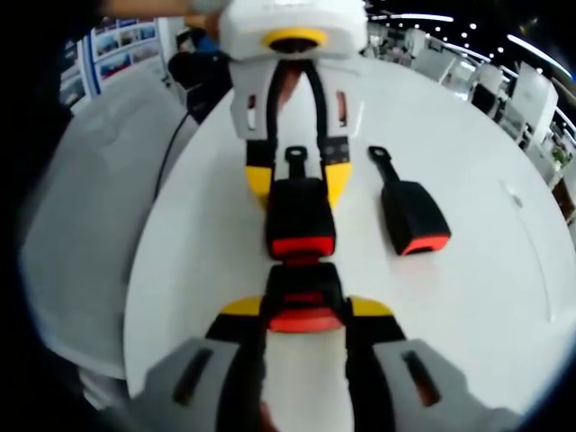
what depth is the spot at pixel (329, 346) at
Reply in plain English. Somewhere near 114 millimetres.
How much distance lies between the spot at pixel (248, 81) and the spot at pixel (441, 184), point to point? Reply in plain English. My estimate is 259 millimetres.
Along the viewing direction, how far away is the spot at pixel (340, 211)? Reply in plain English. About 185 millimetres from the camera.
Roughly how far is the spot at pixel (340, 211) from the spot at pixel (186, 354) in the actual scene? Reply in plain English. My estimate is 171 millimetres.
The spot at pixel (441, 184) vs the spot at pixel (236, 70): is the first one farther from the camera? Yes.
